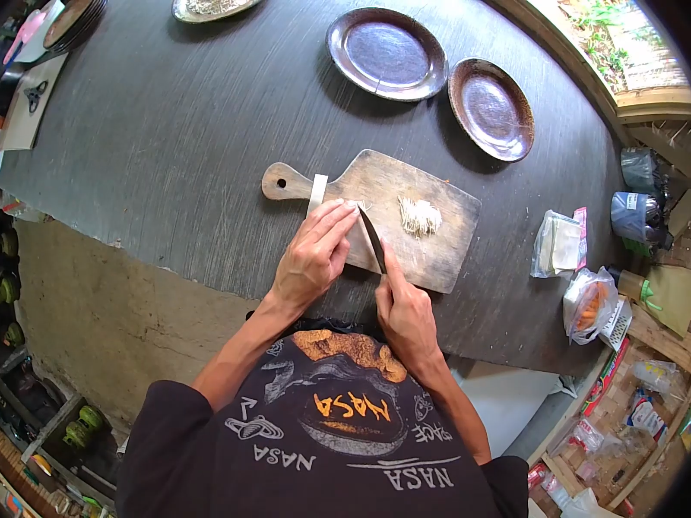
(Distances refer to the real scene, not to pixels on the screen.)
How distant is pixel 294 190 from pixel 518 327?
0.515 meters

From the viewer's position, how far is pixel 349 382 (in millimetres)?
257

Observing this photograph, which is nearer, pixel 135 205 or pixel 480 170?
pixel 135 205

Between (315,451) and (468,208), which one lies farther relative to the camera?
(468,208)

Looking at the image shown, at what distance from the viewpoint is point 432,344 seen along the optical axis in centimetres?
32.8

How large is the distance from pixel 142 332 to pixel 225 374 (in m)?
1.440

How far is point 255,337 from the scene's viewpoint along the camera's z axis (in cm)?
32.6

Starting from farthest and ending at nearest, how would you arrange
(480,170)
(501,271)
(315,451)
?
(501,271)
(480,170)
(315,451)

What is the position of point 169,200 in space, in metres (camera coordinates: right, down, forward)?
(-0.254, -0.088, 0.318)

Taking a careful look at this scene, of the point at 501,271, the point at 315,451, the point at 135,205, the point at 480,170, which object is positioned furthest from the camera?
the point at 501,271

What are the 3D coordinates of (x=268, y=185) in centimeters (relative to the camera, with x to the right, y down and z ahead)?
(-10.0, -9.7, 32.7)

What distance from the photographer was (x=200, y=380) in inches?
12.13

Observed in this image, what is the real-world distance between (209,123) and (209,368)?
1.158ft

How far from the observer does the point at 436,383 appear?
321 millimetres

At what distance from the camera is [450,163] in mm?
375

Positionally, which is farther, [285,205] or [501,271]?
[501,271]

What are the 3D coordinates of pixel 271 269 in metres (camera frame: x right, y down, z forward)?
(-0.103, 0.014, 0.362)

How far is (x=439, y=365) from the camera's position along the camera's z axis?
328mm

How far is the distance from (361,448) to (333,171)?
0.326 meters

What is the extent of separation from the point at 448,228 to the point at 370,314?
177mm

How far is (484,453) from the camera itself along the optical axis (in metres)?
0.295

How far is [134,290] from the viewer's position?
1.172 m

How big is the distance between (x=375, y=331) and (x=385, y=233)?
0.149 m
